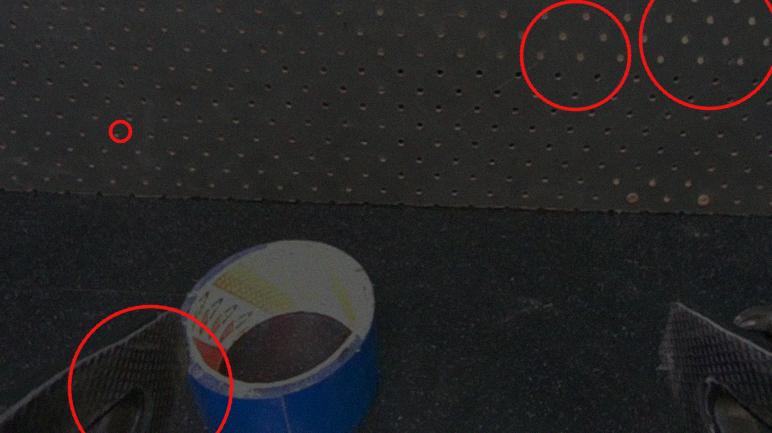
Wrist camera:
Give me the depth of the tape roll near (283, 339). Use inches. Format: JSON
{"estimate_in": 11.0}
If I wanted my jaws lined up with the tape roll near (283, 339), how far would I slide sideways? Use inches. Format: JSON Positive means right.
{"right_in": -3.1}
